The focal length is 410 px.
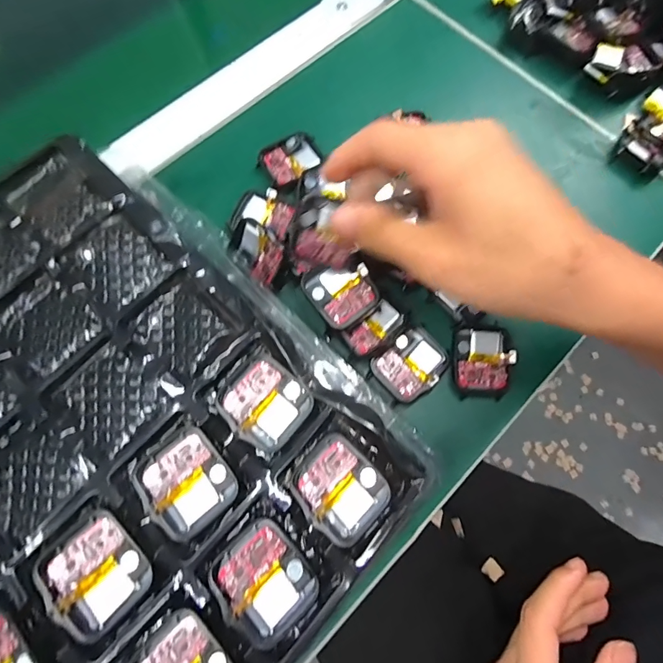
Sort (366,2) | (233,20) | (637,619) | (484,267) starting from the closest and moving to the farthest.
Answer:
(484,267), (637,619), (366,2), (233,20)

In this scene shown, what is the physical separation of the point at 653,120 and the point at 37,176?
41.4 centimetres

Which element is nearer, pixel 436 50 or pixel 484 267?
pixel 484 267

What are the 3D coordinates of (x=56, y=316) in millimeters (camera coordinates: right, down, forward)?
(-145, -10, 229)

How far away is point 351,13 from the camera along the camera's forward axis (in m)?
0.331

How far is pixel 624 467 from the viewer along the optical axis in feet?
2.851

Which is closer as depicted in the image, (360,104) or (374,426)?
(374,426)

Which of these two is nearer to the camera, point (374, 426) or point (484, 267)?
point (484, 267)

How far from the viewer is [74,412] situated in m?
0.216

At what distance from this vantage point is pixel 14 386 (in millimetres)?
217

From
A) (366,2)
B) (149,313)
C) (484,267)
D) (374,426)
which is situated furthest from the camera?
(366,2)

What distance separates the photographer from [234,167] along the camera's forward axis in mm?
315

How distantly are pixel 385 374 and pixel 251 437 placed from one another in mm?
88

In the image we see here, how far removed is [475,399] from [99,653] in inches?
8.47

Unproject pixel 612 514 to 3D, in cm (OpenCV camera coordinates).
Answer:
(59.3, 37.9, 84.0)

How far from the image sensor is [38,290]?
23.1cm

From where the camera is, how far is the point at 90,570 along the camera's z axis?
0.190 meters

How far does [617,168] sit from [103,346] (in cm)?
36.0

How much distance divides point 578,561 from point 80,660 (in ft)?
0.848

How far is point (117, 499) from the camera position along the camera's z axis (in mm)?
197

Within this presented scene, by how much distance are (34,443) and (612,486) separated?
103.2cm

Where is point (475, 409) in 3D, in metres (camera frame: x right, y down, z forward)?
(0.090, 0.047, 0.249)

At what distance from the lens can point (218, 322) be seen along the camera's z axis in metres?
0.221
